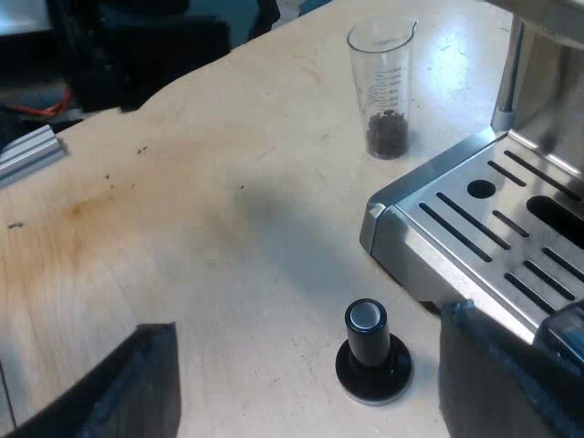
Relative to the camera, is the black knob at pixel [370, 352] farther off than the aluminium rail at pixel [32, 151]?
no
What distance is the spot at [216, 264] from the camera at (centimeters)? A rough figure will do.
47 cm
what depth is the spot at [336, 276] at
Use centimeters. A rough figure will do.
44 cm
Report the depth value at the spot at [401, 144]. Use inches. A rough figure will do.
20 in
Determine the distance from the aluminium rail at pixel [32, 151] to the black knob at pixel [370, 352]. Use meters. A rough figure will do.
0.44 m
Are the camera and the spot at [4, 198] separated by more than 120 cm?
no
